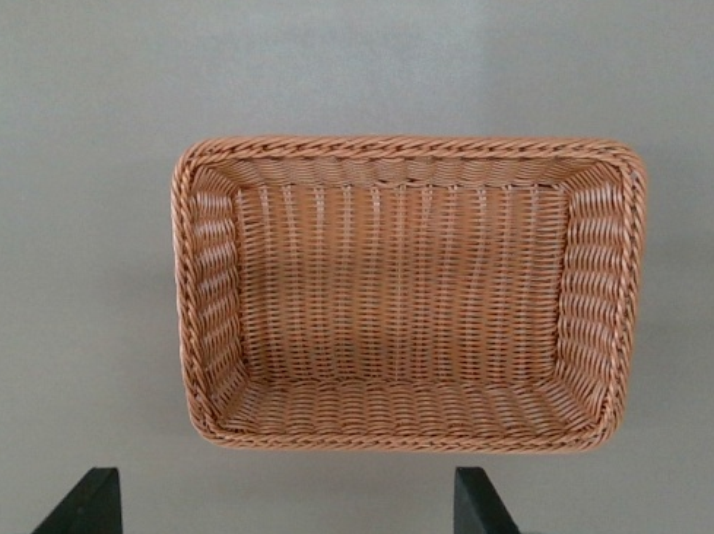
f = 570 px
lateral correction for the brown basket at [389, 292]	right
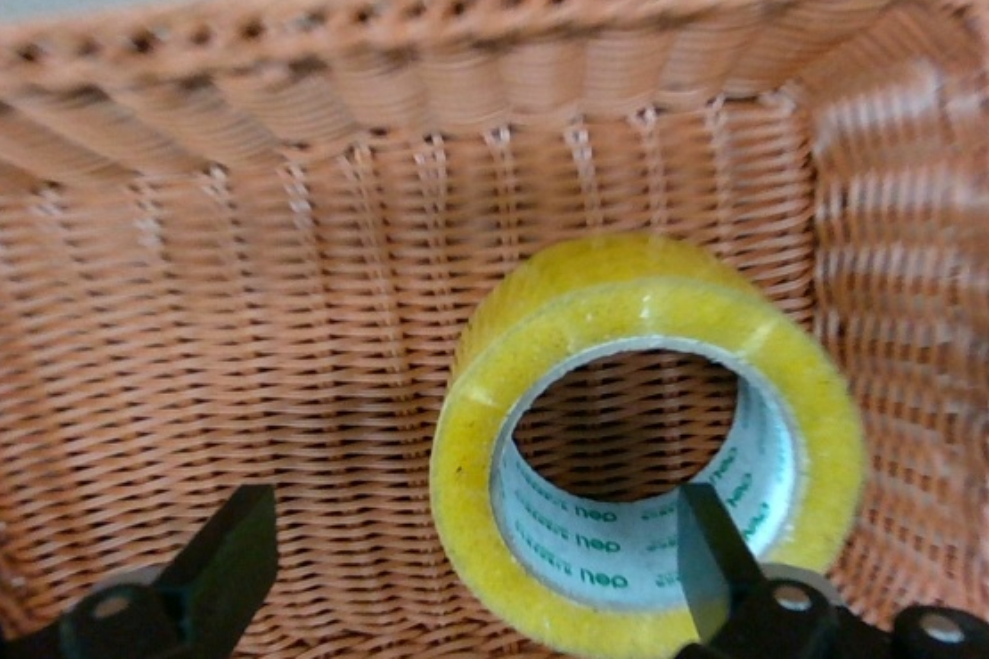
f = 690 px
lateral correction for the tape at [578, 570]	right
